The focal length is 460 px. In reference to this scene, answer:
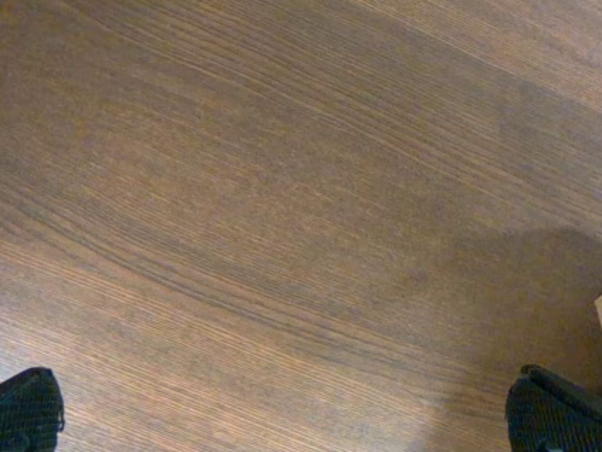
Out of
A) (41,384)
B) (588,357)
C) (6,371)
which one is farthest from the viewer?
(588,357)

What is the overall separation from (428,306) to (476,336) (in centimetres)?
4.6

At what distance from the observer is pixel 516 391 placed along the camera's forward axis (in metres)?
0.095

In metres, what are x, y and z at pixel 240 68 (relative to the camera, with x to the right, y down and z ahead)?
(-0.048, -0.123, 0.362)

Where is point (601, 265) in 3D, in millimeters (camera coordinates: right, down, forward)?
(248, 32, 382)

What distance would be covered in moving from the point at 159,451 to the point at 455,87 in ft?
1.188

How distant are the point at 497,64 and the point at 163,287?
325 mm

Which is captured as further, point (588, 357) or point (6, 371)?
point (588, 357)

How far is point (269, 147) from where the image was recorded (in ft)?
1.175

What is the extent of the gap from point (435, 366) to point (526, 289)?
0.097 metres

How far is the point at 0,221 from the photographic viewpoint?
329 millimetres

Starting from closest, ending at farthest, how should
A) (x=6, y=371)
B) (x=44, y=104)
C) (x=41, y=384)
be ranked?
(x=41, y=384)
(x=6, y=371)
(x=44, y=104)

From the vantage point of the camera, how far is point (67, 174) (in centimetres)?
33.8

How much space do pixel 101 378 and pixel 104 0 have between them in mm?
286

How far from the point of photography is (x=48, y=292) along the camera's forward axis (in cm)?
32.8

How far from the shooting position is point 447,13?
15.25 inches

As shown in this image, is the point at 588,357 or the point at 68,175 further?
the point at 588,357

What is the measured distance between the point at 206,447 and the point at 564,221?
33.3 cm

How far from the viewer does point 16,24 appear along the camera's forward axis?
0.345 m

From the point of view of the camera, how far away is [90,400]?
324 mm

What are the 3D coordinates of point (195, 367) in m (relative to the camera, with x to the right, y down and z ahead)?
(-0.078, 0.103, 0.335)

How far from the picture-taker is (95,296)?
1.088ft

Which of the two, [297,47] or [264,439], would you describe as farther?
[297,47]
